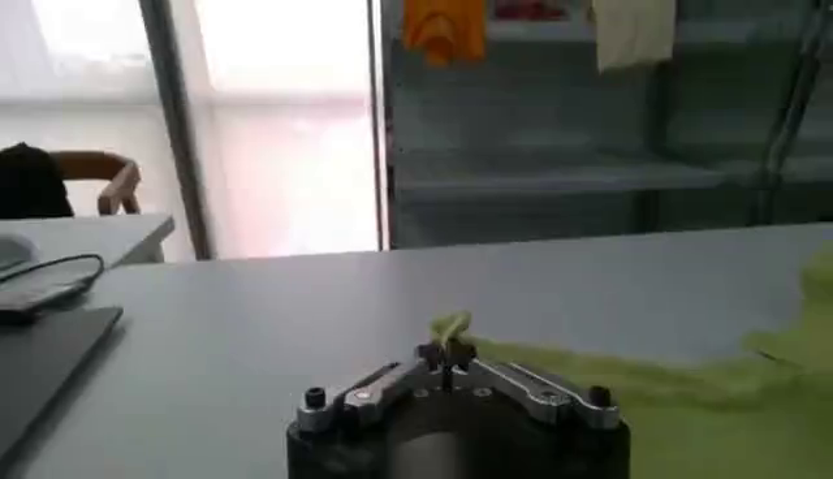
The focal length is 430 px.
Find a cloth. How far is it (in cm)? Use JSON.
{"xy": [444, 27], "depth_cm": 91.5}
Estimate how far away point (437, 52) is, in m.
0.941
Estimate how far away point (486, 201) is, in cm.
145.4
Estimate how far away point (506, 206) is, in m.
1.474
